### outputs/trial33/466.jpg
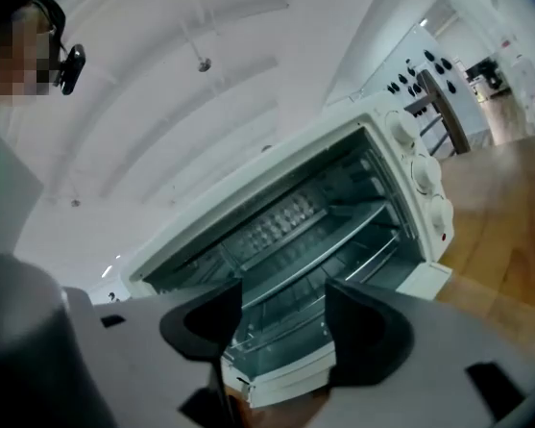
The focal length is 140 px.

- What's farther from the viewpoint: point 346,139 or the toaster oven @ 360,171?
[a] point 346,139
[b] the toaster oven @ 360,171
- [b] the toaster oven @ 360,171
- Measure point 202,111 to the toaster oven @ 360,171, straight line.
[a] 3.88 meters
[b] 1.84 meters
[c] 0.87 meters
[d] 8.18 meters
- [a] 3.88 meters
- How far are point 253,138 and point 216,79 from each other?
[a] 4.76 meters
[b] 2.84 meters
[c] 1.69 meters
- [b] 2.84 meters
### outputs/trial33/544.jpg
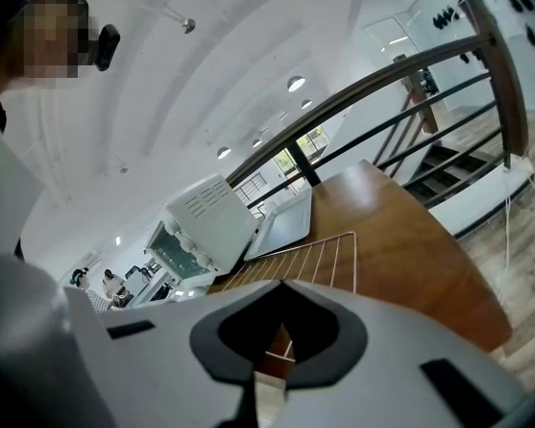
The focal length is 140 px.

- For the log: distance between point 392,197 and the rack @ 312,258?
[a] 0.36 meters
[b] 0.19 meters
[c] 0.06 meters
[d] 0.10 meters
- [b] 0.19 meters
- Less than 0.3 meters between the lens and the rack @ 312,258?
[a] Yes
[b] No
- [a] Yes
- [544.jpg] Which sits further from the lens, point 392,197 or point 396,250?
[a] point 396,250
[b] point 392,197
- [b] point 392,197
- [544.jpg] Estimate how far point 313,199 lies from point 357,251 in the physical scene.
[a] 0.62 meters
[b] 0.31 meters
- [b] 0.31 meters
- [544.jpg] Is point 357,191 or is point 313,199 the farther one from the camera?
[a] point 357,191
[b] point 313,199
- [b] point 313,199
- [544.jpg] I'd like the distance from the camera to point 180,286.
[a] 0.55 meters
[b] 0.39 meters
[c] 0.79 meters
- [a] 0.55 meters
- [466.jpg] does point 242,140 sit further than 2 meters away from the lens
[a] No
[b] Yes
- [b] Yes
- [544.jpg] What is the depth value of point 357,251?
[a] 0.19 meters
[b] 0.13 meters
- [a] 0.19 meters
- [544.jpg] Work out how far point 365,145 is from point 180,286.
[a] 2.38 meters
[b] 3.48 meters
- [a] 2.38 meters
